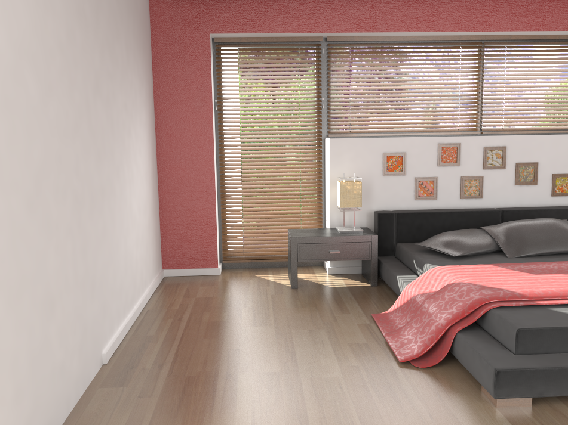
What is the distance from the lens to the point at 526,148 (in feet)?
15.3

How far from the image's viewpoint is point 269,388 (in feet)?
8.39

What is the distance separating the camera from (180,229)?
470 cm

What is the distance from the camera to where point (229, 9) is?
4.47 meters

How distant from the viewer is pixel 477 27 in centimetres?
461

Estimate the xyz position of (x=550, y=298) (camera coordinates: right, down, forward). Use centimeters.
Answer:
(140, 46, 279)

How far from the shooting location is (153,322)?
11.6 ft

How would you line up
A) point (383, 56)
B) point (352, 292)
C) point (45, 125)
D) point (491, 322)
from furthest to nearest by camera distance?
1. point (383, 56)
2. point (352, 292)
3. point (491, 322)
4. point (45, 125)

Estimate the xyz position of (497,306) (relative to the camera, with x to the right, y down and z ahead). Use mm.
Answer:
(1097, 486, 2730)

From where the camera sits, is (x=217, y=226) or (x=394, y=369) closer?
(x=394, y=369)

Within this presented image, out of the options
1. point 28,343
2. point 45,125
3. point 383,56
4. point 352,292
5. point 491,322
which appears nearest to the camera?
point 28,343

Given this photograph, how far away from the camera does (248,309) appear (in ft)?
12.4

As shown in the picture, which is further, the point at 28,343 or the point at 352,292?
the point at 352,292

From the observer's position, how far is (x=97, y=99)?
2.89 m

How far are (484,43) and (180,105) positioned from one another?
2813 mm

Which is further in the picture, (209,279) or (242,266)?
(242,266)

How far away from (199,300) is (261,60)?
2199mm

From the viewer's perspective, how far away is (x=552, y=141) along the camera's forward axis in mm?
4682

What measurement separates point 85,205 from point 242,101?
2415 millimetres

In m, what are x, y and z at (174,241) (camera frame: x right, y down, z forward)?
(-0.98, 0.26, 4.71)

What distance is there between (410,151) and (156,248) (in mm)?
2344

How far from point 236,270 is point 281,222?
62cm

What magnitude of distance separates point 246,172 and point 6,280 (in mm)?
3168
